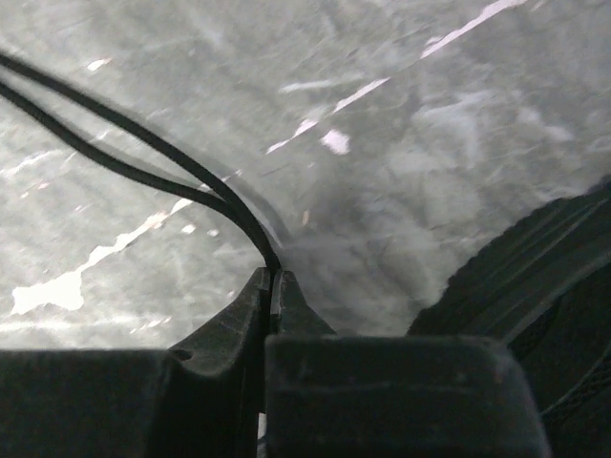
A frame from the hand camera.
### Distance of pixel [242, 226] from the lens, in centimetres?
Estimated at 14.4 cm.

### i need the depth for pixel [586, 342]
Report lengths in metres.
0.105 m.

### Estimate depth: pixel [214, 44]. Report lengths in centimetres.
I'd say 11.6 cm.

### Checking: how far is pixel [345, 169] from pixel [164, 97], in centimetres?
roughly 6.0 cm

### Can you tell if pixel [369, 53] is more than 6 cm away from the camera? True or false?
True.

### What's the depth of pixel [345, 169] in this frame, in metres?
Roughly 0.133 m from the viewpoint.

